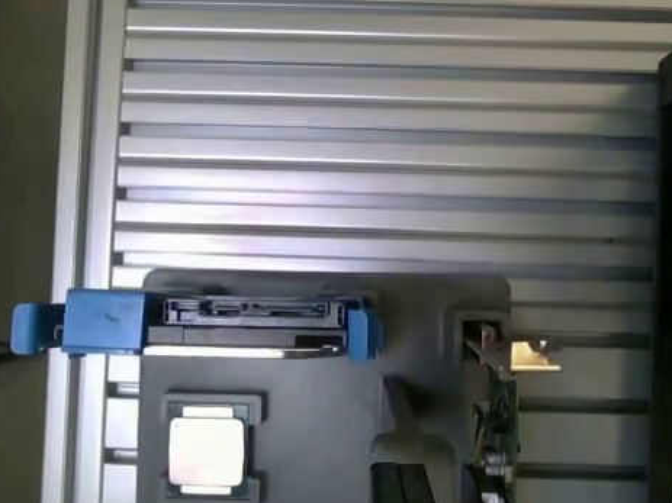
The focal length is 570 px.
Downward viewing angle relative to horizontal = 85 degrees
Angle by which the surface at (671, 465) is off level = 18 degrees
